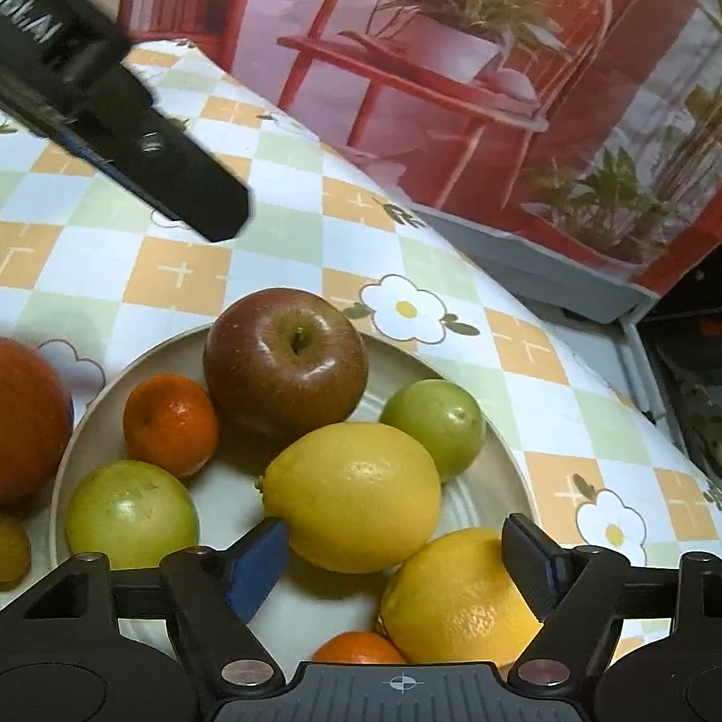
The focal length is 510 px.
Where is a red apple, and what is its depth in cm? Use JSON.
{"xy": [283, 357], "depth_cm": 17.7}
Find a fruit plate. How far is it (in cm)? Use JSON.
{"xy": [313, 603], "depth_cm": 18.4}
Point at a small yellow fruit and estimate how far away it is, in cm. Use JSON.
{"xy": [452, 607], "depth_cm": 15.5}
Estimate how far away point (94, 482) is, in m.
0.14
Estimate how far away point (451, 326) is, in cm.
30.6
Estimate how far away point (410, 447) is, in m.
0.17
